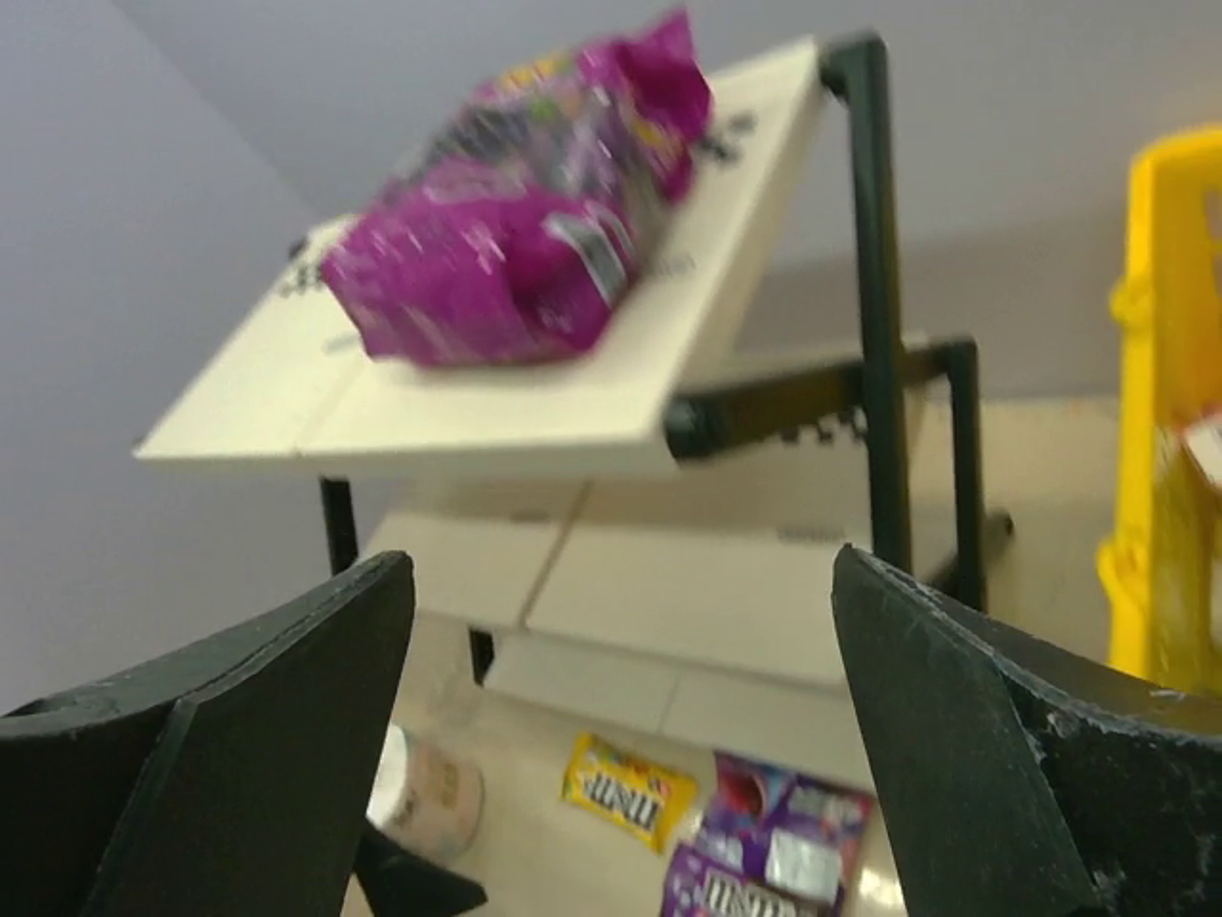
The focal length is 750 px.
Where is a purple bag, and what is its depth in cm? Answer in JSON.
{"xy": [499, 249], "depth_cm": 26.5}
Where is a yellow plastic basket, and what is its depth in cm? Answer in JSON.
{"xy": [1156, 562], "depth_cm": 33.6}
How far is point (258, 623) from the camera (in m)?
0.101
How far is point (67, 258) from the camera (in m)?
0.687
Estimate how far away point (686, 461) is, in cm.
25.4
